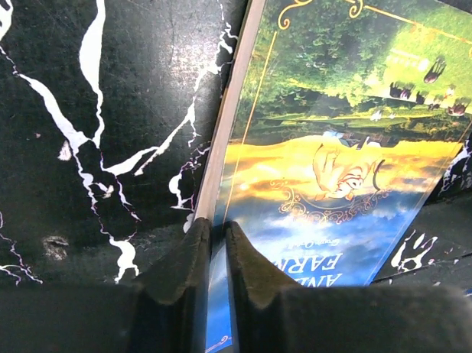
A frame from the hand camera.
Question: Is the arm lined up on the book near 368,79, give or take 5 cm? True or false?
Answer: false

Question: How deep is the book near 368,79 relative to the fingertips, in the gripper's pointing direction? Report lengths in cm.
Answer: 4.2

